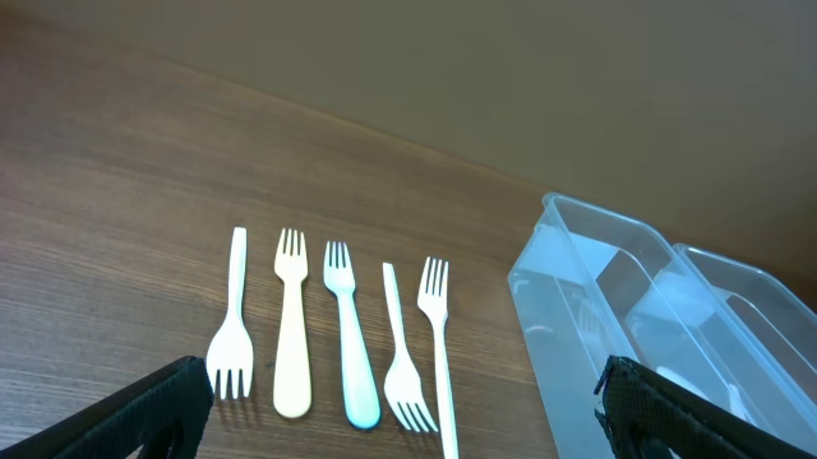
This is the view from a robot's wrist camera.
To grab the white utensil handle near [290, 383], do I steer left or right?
Left.

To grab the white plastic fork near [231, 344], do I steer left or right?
Left.

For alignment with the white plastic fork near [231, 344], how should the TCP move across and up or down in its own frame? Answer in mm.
111 millimetres to the left; 106 millimetres down.

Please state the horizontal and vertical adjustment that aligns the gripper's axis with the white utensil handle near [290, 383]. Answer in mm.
73 millimetres to the left; 124 millimetres down.

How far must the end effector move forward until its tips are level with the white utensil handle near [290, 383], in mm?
116 millimetres.

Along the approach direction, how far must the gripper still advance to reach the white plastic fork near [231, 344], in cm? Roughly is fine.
13 centimetres.

